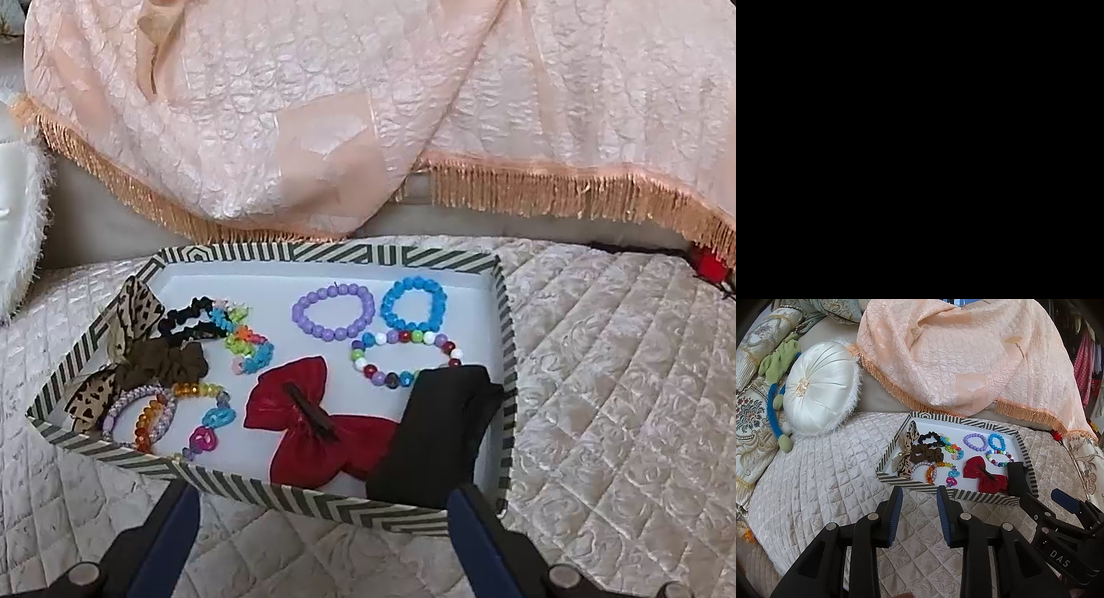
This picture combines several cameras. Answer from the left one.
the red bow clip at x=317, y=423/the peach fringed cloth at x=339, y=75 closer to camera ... red bow clip
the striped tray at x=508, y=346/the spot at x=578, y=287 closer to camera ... striped tray at x=508, y=346
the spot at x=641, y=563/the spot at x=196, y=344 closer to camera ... spot at x=641, y=563
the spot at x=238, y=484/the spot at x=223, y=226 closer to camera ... spot at x=238, y=484
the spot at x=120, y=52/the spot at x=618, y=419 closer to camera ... spot at x=618, y=419
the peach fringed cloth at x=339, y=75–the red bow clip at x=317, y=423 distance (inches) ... 12.8
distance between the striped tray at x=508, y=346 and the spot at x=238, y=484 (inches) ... 7.3
